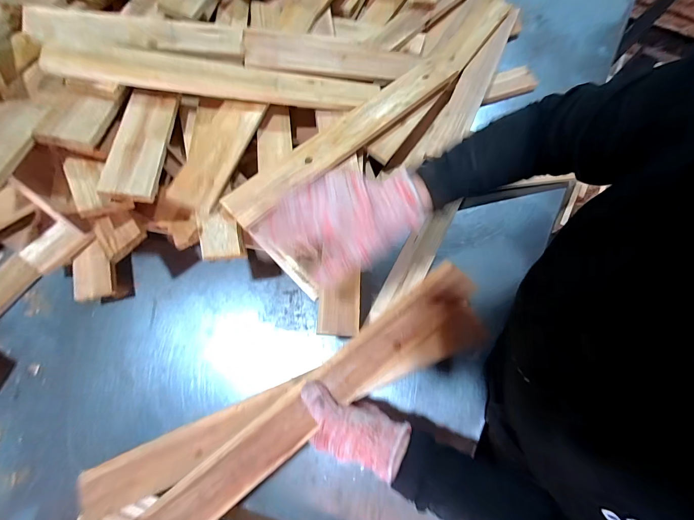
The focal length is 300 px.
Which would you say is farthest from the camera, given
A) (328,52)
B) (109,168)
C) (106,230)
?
(328,52)

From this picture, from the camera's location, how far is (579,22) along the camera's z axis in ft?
2.576

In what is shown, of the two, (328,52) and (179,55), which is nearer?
(179,55)

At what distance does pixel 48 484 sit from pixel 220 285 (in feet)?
1.253

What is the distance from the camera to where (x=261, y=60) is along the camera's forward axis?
0.499 m

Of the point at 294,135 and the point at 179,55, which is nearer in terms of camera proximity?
the point at 179,55

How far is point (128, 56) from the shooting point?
1.434ft

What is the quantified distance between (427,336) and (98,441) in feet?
1.769

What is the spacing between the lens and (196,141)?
452 millimetres

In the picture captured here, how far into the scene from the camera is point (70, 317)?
1.775ft

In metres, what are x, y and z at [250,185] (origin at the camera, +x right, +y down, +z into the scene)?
(-0.145, -0.112, 0.453)

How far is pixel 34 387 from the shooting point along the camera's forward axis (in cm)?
50.4

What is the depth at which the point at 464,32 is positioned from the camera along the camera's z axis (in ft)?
2.128

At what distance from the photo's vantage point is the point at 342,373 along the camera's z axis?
38.0 cm

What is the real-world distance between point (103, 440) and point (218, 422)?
247 millimetres

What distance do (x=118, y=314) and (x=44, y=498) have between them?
0.279m

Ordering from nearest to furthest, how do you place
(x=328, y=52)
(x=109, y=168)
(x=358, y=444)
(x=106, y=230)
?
1. (x=358, y=444)
2. (x=109, y=168)
3. (x=106, y=230)
4. (x=328, y=52)

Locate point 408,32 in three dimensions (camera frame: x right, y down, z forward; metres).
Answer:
(0.133, -0.489, 0.651)

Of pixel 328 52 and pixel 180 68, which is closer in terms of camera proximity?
pixel 180 68

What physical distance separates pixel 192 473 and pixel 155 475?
68mm

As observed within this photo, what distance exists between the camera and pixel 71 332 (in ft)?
1.759

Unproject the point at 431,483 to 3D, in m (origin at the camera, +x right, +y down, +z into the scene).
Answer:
(0.089, 0.235, 0.318)

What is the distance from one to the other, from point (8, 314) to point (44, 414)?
0.197m
